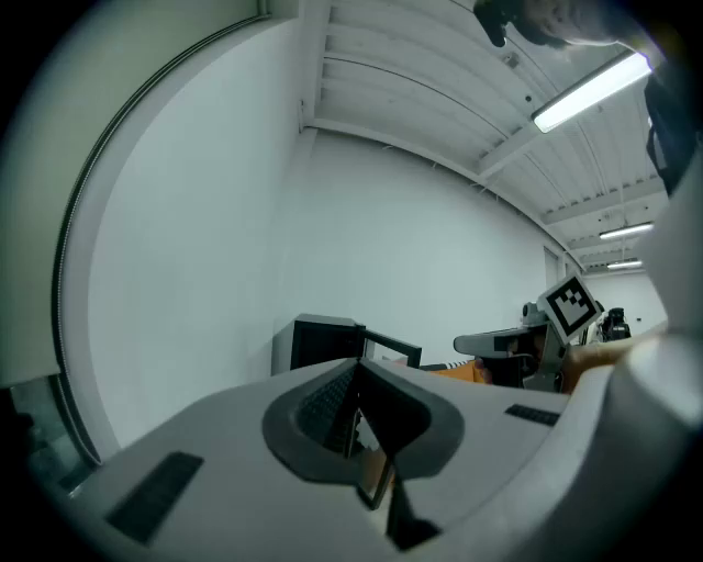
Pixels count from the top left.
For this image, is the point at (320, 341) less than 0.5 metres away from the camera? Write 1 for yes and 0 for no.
0
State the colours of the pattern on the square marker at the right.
The pattern on the marker is black and white.
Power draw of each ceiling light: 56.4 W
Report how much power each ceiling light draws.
Each ceiling light draws 56.4 W.
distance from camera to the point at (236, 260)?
0.74 metres
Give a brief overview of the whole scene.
A fisheye view looks past a pale device with dark parts toward a wall. A boxy, black-fronted object with what looks like an open door sits beyond it, and another device with a square patterned marker is to the right. Part of a person shows at the upper right, near long bright lights overhead.
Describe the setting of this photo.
It is an indoor room with plain white walls and a high, white ribbed ceiling.
